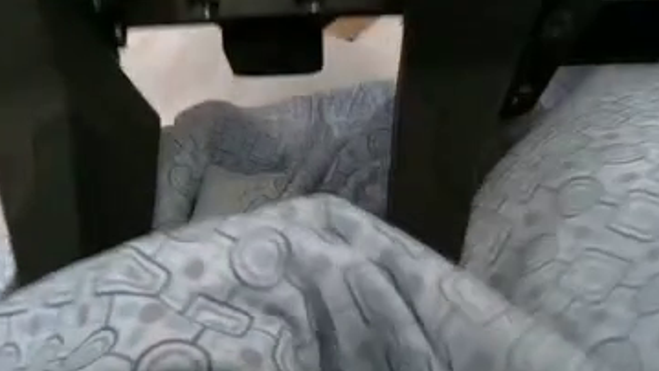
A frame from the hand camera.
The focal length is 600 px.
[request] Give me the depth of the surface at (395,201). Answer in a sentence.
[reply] It's about 94 millimeters away.
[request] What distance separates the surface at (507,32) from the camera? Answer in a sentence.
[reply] It's 88 millimeters away.
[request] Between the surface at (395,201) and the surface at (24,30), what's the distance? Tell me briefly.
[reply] approx 63 millimeters
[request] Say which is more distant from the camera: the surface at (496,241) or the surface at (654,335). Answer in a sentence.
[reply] My answer is the surface at (496,241).
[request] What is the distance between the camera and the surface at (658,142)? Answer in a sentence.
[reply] The depth is 95 millimeters.
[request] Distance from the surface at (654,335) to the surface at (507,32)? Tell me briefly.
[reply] roughly 46 millimeters
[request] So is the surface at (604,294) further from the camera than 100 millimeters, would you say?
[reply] No.
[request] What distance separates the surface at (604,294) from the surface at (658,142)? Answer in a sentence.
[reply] The distance is about 33 millimeters.
